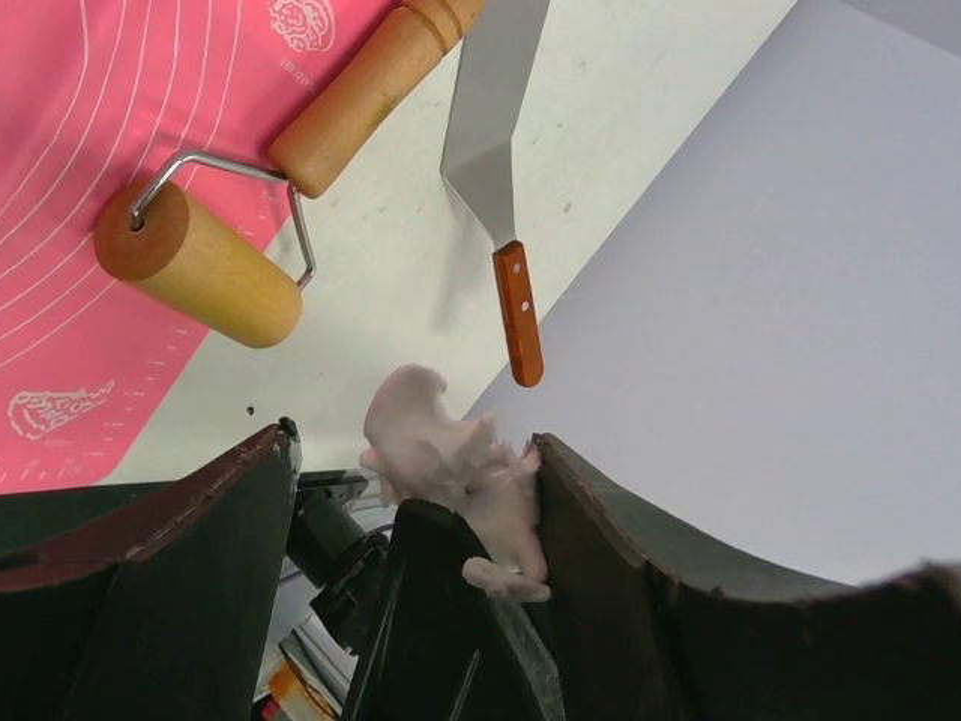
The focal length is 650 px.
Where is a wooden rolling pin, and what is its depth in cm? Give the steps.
Location: (368, 98)
Edge pixels: (351, 59), (398, 101)
Span in pixels = sqrt((398 - 351)^2 + (101 - 59)^2) = 63 px
Actual span ≈ 2.5 cm
Distance from the camera = focal length * actual span / span in pixels = 650 * 2.5 / 63 = 25.8 cm
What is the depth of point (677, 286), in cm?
77.4
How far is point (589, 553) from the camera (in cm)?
9.3
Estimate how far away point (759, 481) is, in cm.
71.8
